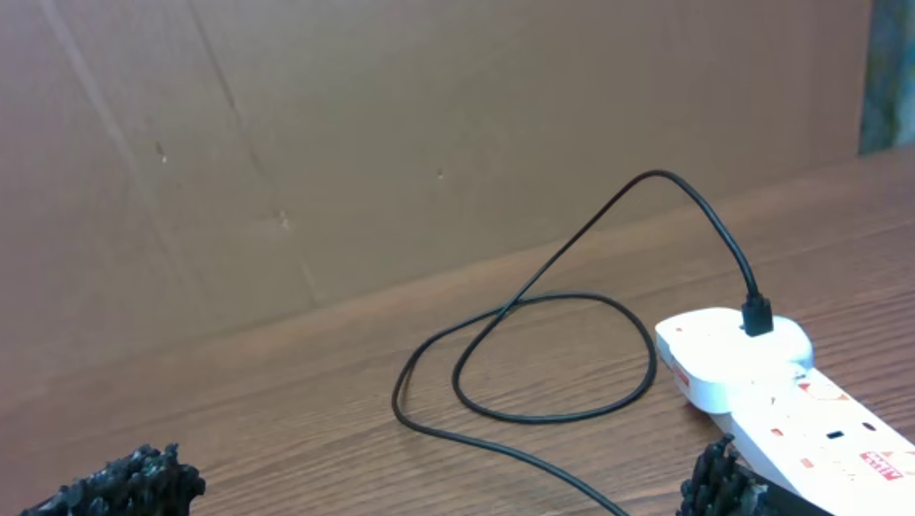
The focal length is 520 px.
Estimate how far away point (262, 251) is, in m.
0.624
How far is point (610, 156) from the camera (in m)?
0.592
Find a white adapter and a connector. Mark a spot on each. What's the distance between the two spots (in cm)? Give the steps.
White adapter: at (816, 442), depth ≈ 25.6 cm
Connector: at (758, 323), depth ≈ 29.4 cm
Difference in the image plane ≈ 5.6 cm
Depth difference = 29.4 - 25.6 = 3.8 cm
Straight-line distance = √(difference in the image plane² + depth difference²) = √(5.6² + 3.8²) = 6.8 cm
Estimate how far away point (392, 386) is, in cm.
45.8
